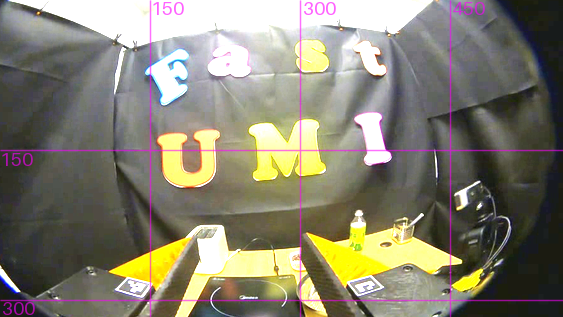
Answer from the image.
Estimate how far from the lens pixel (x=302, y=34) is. Looks like 966 mm.
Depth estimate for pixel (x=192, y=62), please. Somewhere near 858 mm.
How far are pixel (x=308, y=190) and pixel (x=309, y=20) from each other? I'd say 1330 mm.
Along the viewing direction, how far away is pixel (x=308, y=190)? Somewhere near 897 mm.
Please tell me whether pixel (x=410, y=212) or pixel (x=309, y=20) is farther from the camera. I'd go with pixel (x=309, y=20).
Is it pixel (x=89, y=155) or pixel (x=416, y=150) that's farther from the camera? Pixel (x=416, y=150) is deeper.
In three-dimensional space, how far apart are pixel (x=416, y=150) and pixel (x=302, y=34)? I get 960 mm.
